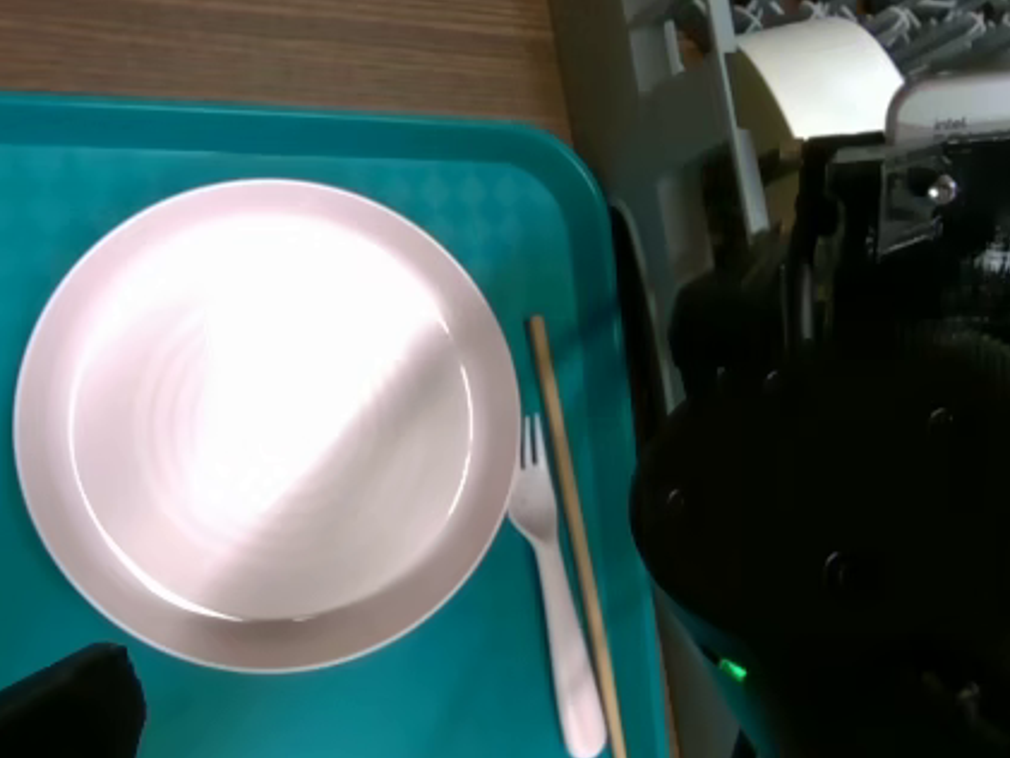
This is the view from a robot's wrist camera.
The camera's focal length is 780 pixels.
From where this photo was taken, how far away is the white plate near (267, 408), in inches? 12 in.
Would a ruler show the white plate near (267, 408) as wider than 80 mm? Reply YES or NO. YES.
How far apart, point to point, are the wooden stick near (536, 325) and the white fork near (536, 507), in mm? 82 mm.
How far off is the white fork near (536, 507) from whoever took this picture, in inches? 14 in.
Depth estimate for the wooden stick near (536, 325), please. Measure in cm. 36 cm.
